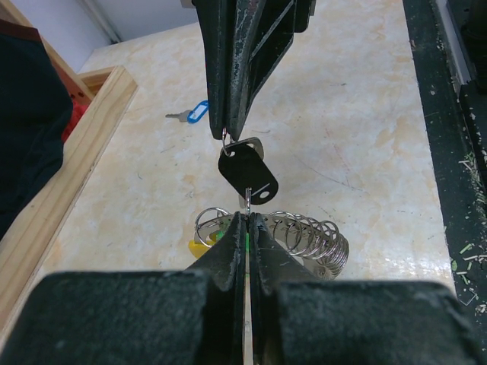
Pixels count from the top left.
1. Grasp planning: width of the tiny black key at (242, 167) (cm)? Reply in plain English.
The tiny black key at (242, 167) is approximately 2 centimeters in width.
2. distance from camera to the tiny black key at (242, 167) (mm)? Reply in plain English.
From the viewpoint of this photo, the tiny black key at (242, 167) is 155 millimeters away.
